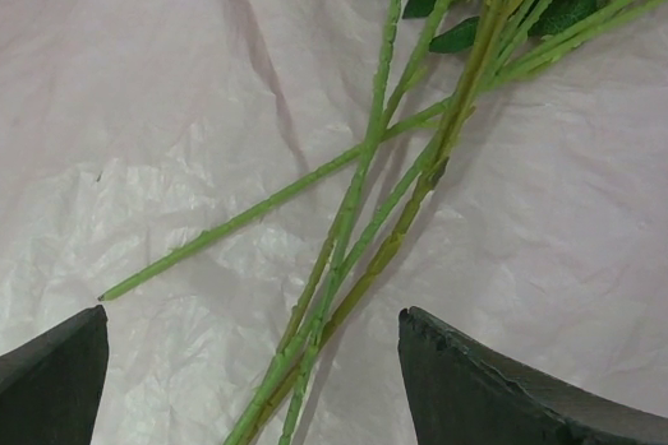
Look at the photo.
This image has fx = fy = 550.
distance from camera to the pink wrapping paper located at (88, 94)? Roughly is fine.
Measured from the camera, the pink wrapping paper located at (88, 94) is 0.30 m away.
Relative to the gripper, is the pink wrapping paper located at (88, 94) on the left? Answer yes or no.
Yes
